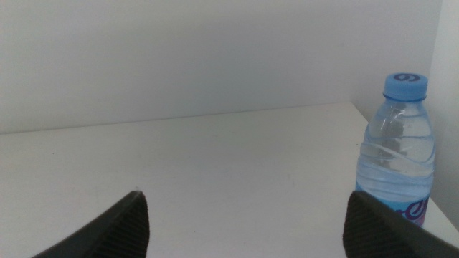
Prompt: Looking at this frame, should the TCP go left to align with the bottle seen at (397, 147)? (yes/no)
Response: No.

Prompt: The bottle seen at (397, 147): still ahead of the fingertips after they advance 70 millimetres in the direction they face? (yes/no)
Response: Yes.

